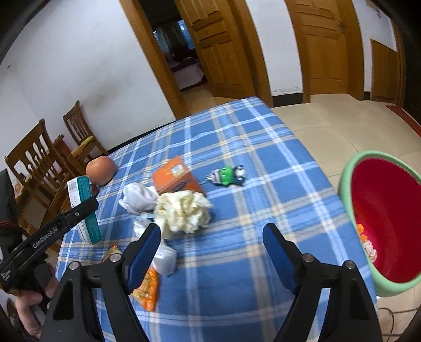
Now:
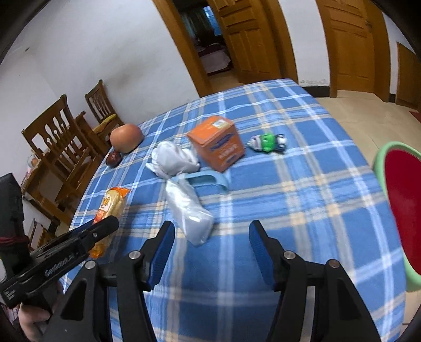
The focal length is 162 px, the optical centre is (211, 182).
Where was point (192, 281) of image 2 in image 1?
[164, 307]
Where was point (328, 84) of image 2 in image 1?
[301, 90]
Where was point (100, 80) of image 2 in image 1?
[77, 101]
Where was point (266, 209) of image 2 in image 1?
[225, 242]
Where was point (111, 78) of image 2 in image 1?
[88, 98]
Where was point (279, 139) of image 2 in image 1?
[238, 171]
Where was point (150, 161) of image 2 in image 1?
[122, 197]
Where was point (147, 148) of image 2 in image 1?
[121, 181]
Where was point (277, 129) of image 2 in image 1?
[238, 159]
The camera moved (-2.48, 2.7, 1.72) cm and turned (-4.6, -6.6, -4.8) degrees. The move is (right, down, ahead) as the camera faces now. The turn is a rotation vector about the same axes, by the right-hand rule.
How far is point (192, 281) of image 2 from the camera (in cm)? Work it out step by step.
Match in image 1: (164, 307)
Lens distortion: too large to triangulate
Estimated depth ~ 12.6 cm
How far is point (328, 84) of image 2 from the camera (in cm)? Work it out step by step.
Match in image 1: (301, 90)
Lens distortion: too large to triangulate
Estimated depth ~ 104.2 cm
